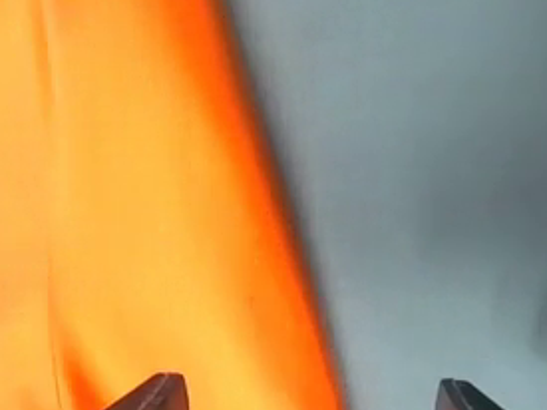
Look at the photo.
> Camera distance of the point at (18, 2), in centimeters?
22.6
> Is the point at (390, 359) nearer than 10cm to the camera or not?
No
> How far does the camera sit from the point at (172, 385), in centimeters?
13.2
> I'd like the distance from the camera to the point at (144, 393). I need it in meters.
0.126
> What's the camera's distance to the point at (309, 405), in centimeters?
19.5
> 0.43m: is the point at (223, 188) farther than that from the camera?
No
